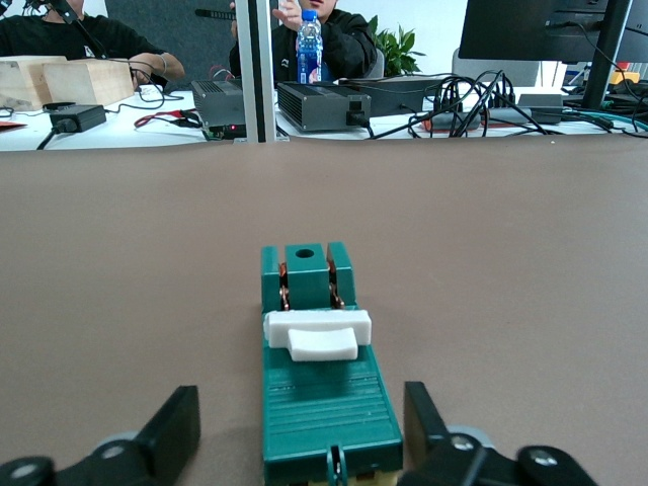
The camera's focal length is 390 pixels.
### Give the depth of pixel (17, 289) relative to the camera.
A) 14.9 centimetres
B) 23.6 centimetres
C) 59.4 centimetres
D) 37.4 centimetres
B

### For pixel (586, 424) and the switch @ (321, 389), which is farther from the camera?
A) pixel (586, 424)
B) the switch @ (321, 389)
A

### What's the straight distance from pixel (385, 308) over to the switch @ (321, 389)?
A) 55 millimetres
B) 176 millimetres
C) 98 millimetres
C

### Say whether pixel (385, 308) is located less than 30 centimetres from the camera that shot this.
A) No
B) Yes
B

